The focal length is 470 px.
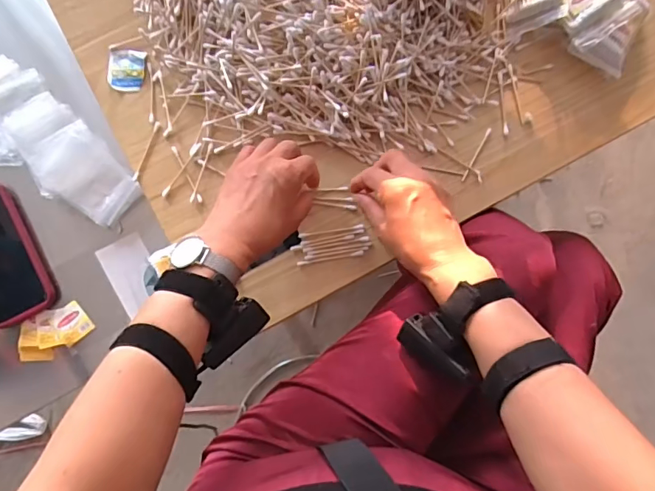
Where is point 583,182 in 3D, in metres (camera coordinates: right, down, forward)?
(0.612, -0.151, 1.130)

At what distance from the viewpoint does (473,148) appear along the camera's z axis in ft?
1.79

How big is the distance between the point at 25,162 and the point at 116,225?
138 millimetres

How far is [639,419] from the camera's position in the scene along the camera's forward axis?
1069mm

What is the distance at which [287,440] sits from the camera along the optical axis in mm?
438

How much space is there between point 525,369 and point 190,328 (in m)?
0.26

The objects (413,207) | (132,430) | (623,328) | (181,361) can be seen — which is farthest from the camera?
(623,328)

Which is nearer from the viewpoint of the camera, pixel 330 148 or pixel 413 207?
pixel 413 207

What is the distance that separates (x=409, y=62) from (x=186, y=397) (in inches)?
15.98

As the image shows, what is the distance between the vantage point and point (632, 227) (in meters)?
1.13

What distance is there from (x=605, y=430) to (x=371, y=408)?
0.623ft

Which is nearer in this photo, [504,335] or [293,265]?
[504,335]

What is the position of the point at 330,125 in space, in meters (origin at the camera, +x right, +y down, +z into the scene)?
(0.003, -0.132, 0.518)

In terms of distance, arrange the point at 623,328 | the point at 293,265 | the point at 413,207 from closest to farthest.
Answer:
the point at 413,207
the point at 293,265
the point at 623,328

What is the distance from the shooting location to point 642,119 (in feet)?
1.80

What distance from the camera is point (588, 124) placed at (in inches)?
21.70

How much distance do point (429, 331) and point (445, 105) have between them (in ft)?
0.90

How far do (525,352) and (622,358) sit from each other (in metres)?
0.93

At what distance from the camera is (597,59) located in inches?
20.88

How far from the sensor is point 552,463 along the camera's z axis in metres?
0.34

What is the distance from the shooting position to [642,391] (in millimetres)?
1077

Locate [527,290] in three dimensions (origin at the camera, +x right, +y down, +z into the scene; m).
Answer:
(0.200, 0.045, 0.472)
